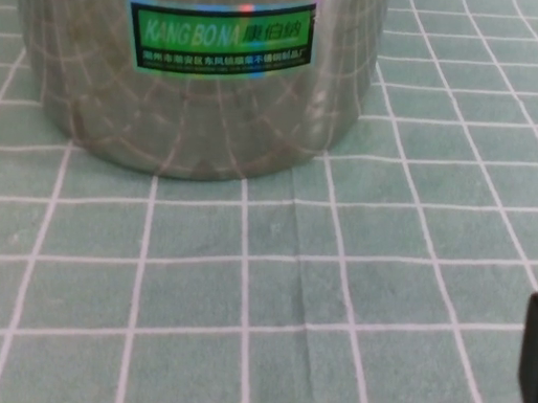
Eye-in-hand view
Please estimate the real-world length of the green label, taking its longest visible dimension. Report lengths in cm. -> ~8.4 centimeters.
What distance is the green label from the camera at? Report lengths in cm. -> ~29.0 centimeters.
